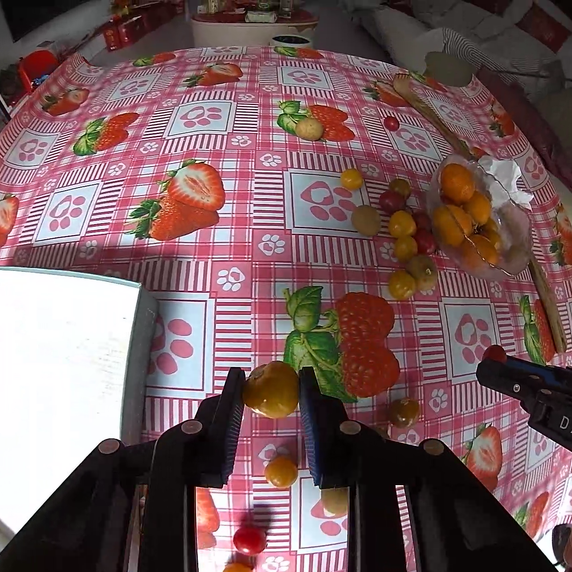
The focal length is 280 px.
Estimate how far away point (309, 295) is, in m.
0.19
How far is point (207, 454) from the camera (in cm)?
6.7
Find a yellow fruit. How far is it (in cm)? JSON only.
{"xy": [270, 389], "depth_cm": 11.0}
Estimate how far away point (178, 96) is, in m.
0.26
